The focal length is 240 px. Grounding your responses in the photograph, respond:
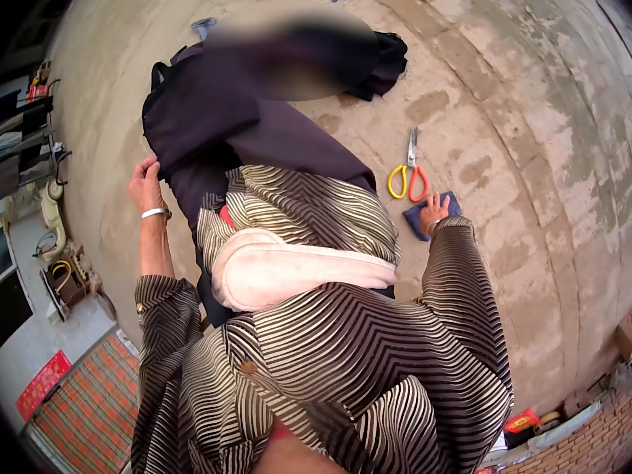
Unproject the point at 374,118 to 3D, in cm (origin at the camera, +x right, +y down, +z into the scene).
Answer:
(16.6, -34.7, 63.7)

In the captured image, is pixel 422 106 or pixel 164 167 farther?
pixel 422 106

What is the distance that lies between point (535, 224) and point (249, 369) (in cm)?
89.2

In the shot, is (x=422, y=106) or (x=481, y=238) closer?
(x=422, y=106)

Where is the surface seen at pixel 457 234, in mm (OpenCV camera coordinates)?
(235, -4, 357)

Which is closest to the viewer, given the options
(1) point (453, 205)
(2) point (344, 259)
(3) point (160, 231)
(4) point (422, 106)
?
(2) point (344, 259)

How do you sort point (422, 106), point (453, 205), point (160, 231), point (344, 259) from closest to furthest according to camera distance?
1. point (344, 259)
2. point (160, 231)
3. point (422, 106)
4. point (453, 205)

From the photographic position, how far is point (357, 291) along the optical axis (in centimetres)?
23.8

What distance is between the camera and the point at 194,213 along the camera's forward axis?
0.376 metres

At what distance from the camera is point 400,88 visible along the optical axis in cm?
57.3

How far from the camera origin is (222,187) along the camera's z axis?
1.221 ft

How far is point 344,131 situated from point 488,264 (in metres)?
0.644

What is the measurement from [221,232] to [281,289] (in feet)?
0.432

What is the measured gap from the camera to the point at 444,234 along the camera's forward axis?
1.244 ft

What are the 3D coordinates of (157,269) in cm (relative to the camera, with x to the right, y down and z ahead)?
(-25.3, 5.1, 32.6)

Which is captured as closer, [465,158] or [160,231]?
[160,231]

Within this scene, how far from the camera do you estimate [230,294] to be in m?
0.268

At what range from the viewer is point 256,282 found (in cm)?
26.2

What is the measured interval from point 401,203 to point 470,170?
249mm

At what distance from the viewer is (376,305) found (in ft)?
0.712

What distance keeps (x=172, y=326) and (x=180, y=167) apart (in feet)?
0.820

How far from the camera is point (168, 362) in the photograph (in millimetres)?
231

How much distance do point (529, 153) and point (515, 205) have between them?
182mm
